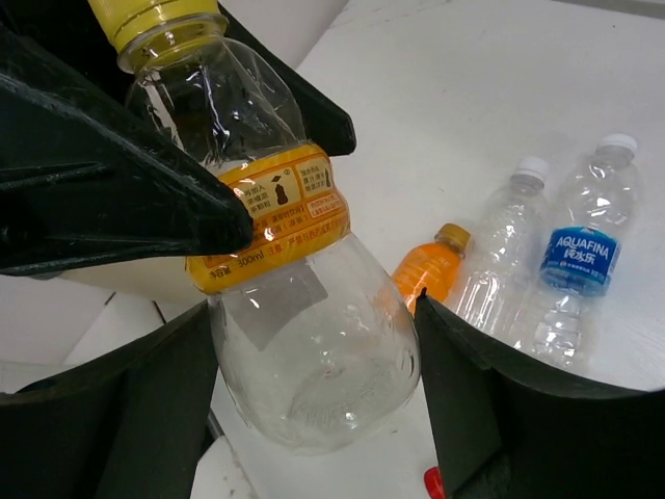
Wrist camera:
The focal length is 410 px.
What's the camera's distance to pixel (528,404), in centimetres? 6.1 centimetres.
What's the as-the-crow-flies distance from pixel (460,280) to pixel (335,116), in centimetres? 30.9 centimetres.
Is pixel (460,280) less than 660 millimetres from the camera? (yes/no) Yes.
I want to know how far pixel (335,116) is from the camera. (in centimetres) 13.4 centimetres.
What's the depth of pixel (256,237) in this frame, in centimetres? 11.0 centimetres.
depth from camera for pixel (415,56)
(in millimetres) 587 millimetres.
